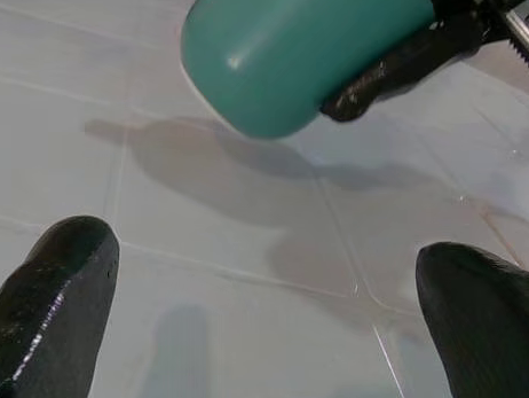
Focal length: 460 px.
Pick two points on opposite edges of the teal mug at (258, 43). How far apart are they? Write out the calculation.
Real size ≈ 9.4 cm
Endpoints: (181, 43), (397, 43)
Apparent size = 397 - 181 = 216 px
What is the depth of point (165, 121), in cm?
26.2
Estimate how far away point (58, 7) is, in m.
0.355
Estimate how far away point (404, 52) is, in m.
0.185
